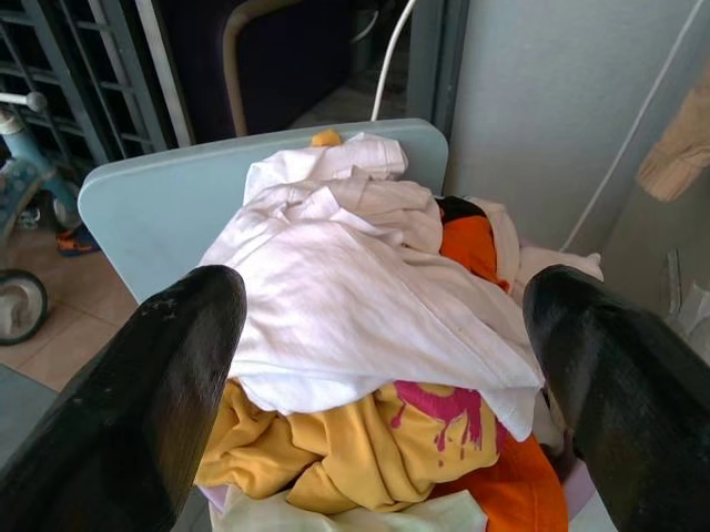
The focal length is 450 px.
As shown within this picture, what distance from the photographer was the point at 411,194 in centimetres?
35.3

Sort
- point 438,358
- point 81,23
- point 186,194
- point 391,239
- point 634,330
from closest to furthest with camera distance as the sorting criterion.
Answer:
1. point 634,330
2. point 438,358
3. point 391,239
4. point 186,194
5. point 81,23

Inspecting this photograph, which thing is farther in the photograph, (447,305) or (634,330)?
(447,305)

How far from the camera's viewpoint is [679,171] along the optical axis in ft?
1.074

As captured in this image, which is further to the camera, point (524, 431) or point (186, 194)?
point (186, 194)

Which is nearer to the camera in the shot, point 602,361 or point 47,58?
point 602,361

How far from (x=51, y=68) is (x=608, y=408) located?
141.6cm

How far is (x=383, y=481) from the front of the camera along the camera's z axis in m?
0.226

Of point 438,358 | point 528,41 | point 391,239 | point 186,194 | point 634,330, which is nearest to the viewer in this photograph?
point 634,330

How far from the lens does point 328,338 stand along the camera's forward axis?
0.216 meters

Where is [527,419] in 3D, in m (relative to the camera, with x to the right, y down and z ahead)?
(0.090, 0.085, 0.243)

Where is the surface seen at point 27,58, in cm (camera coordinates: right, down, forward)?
(-82.3, -50.4, 111.0)

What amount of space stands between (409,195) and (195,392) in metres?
0.295

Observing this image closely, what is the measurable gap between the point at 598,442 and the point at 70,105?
4.445 ft

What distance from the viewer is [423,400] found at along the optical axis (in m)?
0.227

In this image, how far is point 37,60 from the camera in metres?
1.111

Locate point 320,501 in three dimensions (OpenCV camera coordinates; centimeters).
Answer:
(-2.1, 12.6, 23.6)

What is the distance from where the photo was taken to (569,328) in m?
0.084

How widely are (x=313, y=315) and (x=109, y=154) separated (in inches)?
47.64

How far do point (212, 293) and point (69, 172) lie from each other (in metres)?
1.461

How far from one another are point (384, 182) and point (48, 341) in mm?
1044

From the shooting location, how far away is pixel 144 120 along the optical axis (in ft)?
3.607

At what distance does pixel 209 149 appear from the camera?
0.426 meters
